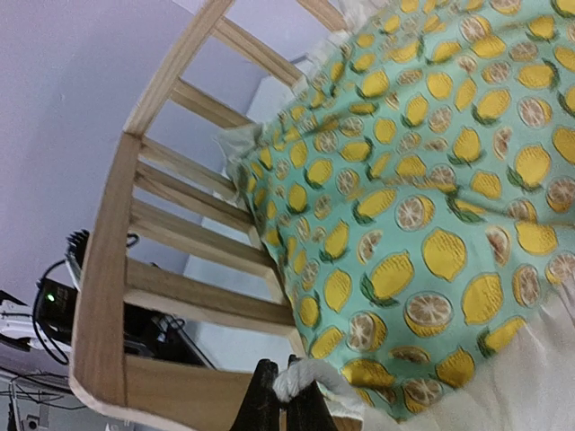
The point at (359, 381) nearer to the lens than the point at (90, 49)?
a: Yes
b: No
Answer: a
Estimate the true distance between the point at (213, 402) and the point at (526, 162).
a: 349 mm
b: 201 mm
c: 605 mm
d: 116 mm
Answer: b
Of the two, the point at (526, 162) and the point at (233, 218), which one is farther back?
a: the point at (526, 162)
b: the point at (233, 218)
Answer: b
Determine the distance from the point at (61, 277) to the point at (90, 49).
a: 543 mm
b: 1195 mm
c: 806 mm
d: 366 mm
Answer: a
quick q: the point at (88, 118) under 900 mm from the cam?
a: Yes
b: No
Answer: a
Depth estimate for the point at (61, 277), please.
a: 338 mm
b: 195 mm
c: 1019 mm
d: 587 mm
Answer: d
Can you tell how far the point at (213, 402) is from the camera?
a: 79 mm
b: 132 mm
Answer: b
